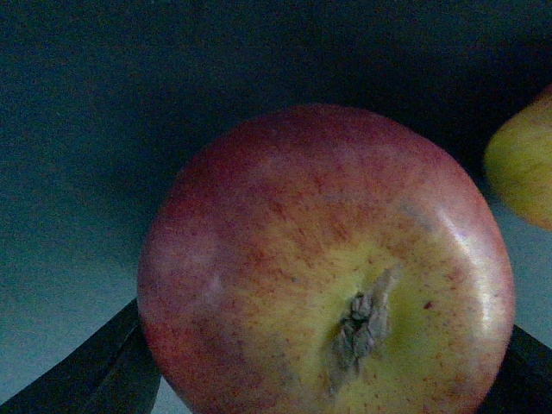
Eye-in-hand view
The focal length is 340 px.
how far the yellowish fruit from gripper fingers
Reply in plain English.
The fingertips are 7.7 cm from the yellowish fruit.
In a straight line, how far is the apple from the fingertips? Reply in plain English.
4.6 cm.
